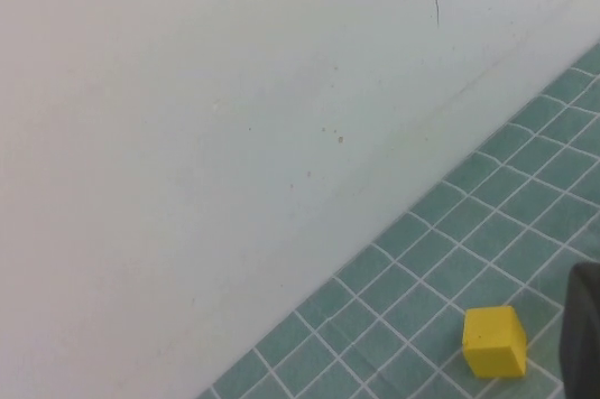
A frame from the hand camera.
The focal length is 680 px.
[request] Measured side to side, is the yellow block larger than 2 cm? Yes or no?
[reply] Yes
